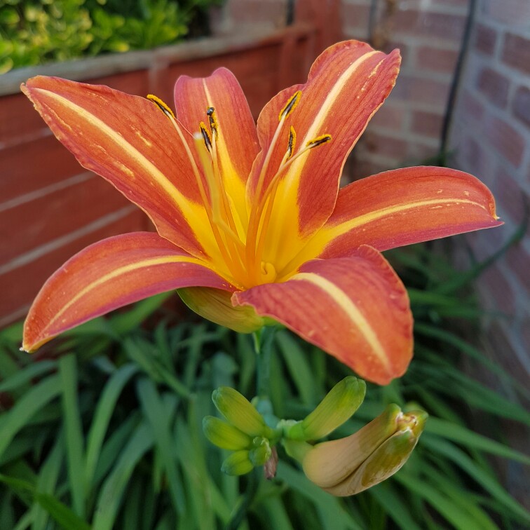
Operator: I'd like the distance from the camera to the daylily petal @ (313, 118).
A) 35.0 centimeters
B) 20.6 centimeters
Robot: B
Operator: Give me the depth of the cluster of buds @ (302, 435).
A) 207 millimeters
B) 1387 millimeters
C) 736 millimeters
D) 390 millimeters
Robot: A
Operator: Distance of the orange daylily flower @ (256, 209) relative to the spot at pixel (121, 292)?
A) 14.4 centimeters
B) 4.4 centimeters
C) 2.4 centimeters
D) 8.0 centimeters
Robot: B
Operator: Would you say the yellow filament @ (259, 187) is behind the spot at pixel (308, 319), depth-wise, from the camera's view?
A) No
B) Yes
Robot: B
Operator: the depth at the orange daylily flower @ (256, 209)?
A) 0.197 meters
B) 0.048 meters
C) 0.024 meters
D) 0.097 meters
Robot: A
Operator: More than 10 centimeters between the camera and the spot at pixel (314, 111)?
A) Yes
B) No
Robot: A
